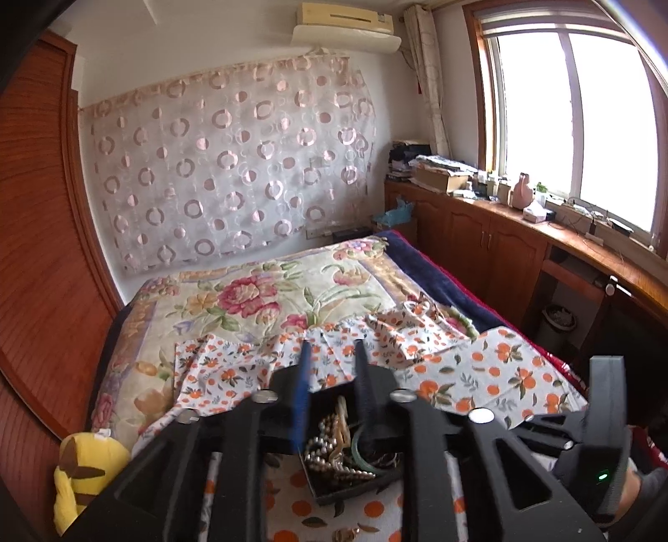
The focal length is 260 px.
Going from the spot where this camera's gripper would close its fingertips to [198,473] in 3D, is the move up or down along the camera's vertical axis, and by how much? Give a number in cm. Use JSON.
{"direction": "down", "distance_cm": 1.9}

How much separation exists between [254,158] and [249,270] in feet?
3.199

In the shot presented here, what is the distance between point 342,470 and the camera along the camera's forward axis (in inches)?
8.82

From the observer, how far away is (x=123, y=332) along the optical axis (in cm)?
76.8

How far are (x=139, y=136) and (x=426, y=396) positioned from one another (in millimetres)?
2160

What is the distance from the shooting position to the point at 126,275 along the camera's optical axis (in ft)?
5.316

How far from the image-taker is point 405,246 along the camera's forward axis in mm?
1331

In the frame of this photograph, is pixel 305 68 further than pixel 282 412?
Yes

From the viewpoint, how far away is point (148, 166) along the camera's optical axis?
136.7 cm

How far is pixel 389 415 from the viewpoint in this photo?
70 mm

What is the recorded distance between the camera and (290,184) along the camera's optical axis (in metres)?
1.872

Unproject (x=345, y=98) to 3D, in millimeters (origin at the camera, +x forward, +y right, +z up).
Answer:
(1649, 89, 1471)

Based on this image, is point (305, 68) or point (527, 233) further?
point (305, 68)

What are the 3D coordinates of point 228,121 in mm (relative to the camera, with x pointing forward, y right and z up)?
(1460, -754, 1167)

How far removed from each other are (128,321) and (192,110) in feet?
4.862

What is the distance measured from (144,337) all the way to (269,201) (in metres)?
1.409

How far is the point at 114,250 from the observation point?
4.900 ft

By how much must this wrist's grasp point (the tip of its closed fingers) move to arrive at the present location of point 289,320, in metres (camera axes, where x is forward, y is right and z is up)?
(0.777, -0.157, -0.097)

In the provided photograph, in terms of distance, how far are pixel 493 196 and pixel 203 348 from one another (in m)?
1.889

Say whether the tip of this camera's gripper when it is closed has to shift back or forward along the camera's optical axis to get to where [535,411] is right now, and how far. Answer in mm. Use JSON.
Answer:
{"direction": "forward", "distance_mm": 124}

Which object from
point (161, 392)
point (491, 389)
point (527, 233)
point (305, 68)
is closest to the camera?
point (491, 389)

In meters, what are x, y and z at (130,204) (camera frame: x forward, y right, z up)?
(1.420, -1.539, 0.600)

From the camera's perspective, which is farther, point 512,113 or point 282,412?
point 512,113

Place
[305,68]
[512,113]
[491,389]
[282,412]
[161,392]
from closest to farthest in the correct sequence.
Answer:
[282,412]
[491,389]
[161,392]
[512,113]
[305,68]

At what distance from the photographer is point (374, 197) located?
7.080 feet

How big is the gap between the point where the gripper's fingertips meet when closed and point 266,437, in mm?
71

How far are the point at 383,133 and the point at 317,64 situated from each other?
2.709ft
